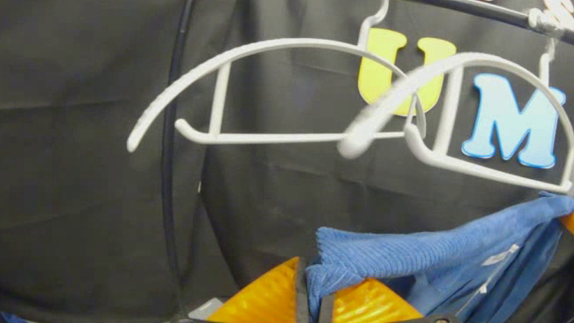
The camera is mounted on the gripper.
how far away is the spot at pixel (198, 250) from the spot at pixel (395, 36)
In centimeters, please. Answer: 117 centimeters.
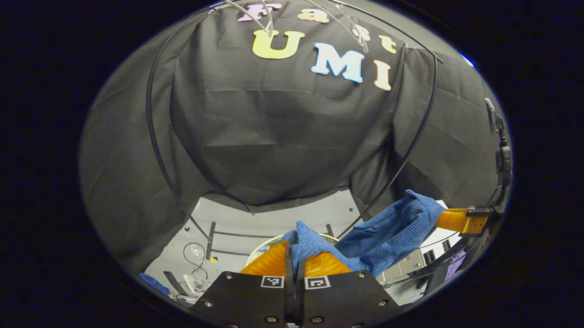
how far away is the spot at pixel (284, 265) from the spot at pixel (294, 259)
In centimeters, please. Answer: 1 centimeter.
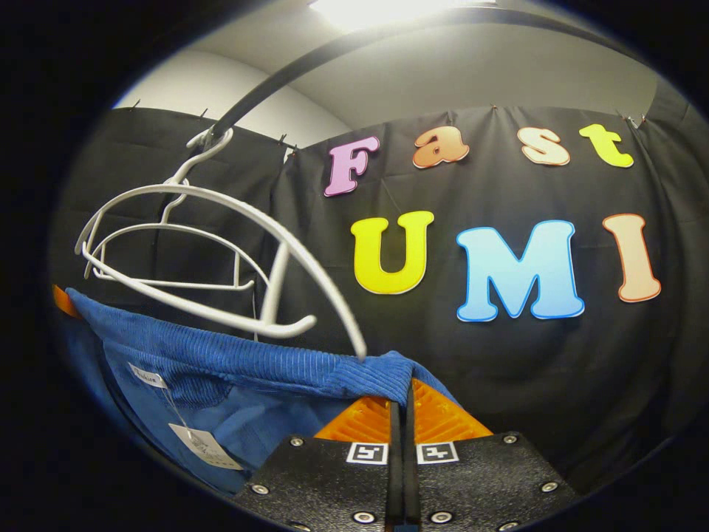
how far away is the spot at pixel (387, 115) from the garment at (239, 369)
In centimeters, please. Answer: 315 centimeters.
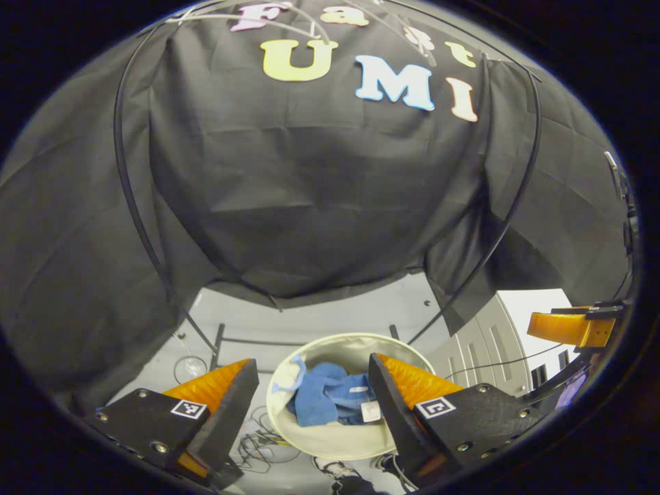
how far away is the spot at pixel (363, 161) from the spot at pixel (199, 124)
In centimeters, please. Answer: 33 centimeters.
